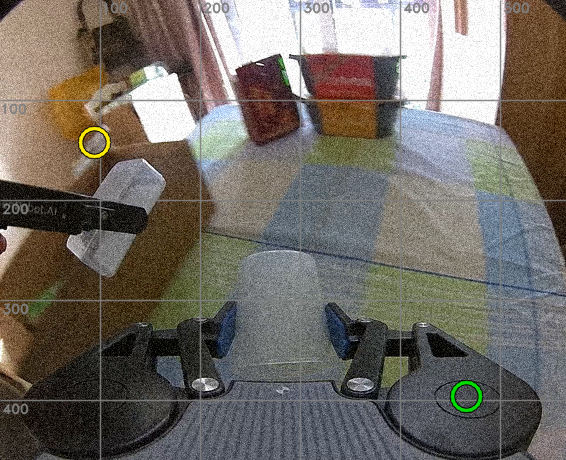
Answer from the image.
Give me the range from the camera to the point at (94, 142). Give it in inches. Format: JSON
{"result_in": 34.9}

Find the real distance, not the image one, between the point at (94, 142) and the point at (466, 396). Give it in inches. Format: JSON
{"result_in": 51.2}

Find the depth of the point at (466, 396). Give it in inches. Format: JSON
{"result_in": 1.7}

